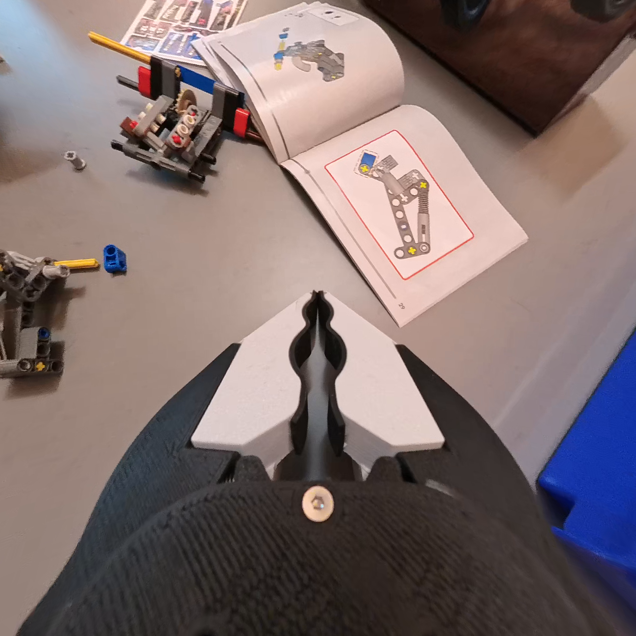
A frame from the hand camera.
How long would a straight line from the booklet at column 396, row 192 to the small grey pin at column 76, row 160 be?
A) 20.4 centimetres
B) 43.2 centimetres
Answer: A) 20.4 centimetres
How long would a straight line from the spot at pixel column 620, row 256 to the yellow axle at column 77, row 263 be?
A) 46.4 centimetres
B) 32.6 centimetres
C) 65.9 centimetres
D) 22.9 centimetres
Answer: B) 32.6 centimetres
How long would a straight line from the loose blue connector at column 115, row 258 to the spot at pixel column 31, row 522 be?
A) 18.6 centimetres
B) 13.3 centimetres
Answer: B) 13.3 centimetres
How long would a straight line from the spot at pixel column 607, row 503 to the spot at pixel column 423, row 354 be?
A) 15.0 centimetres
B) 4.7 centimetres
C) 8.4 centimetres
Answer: C) 8.4 centimetres
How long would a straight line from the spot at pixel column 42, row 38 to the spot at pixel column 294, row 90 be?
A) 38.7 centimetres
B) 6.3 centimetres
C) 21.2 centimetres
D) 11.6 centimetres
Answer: C) 21.2 centimetres
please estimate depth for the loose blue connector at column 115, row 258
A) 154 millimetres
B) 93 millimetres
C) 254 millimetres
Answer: A) 154 millimetres
